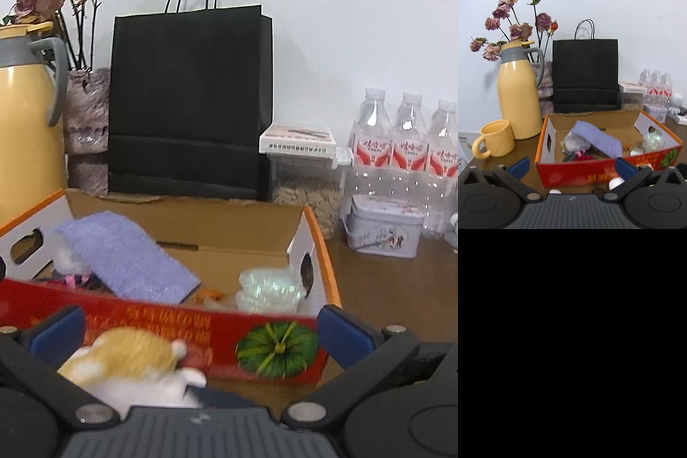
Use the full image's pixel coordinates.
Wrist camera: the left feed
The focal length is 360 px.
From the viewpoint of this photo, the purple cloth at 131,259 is 14 in away.
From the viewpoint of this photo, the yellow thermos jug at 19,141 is 17 in away.
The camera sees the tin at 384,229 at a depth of 19 in.
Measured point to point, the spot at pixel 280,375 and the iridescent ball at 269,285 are 3 in apart.
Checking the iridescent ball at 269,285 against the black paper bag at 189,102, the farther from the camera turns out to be the black paper bag.
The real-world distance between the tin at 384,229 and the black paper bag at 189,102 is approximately 13 in.
